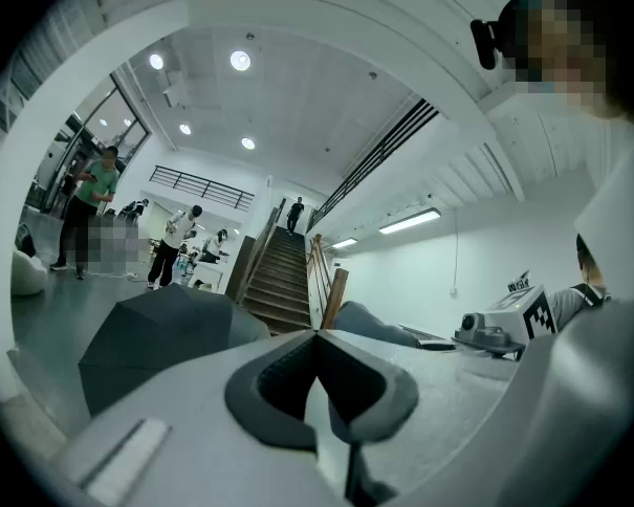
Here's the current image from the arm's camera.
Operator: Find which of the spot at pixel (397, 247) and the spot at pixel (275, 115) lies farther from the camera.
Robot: The spot at pixel (275, 115)
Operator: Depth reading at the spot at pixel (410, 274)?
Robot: 2.5 m
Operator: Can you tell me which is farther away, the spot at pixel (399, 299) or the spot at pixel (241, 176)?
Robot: The spot at pixel (241, 176)
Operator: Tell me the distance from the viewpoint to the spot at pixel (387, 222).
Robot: 3.1 m
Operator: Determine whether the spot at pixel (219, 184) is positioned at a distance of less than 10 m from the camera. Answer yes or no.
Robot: Yes
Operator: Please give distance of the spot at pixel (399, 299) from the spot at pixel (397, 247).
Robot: 1.1 m
